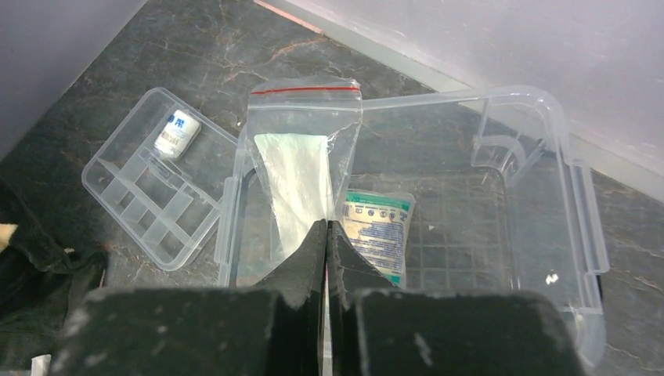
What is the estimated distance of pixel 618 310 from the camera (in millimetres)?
260

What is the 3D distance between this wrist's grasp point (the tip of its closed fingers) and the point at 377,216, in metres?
0.164

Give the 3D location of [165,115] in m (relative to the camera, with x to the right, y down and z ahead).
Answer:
(-0.212, -0.095, 0.433)

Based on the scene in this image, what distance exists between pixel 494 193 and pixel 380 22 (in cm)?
22.1

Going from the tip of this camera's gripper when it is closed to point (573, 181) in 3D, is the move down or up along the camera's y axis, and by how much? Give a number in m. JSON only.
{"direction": "up", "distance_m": 0.021}

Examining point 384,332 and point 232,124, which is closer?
point 384,332

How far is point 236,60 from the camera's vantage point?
1.459ft

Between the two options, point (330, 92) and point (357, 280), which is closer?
point (357, 280)

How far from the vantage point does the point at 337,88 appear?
171mm

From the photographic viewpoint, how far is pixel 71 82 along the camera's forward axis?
525 mm

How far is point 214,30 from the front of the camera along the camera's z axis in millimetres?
474

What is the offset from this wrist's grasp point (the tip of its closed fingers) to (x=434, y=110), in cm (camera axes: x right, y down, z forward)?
(7.2, -7.0, 7.9)

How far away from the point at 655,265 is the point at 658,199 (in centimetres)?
5.6

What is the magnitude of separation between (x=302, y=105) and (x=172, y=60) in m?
0.393

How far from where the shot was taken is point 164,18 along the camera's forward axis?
0.511m

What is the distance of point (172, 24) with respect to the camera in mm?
501

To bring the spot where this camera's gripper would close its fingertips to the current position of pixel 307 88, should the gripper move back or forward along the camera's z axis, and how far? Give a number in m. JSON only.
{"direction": "forward", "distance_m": 0.025}

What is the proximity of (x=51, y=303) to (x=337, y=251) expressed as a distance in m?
0.450

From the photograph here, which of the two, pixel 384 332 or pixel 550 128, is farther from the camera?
pixel 550 128

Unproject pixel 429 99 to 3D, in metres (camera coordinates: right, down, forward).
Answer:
(0.065, -0.059, 0.222)

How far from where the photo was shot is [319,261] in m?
0.096

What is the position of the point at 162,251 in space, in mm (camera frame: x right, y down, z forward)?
(-190, 71, 382)

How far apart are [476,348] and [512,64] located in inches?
13.12

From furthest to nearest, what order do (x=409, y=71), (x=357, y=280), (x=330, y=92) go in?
1. (x=409, y=71)
2. (x=330, y=92)
3. (x=357, y=280)

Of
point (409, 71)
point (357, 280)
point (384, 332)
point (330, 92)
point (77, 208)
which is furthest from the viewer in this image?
point (77, 208)

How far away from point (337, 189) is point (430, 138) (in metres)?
0.131

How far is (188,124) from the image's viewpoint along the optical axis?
1.311ft
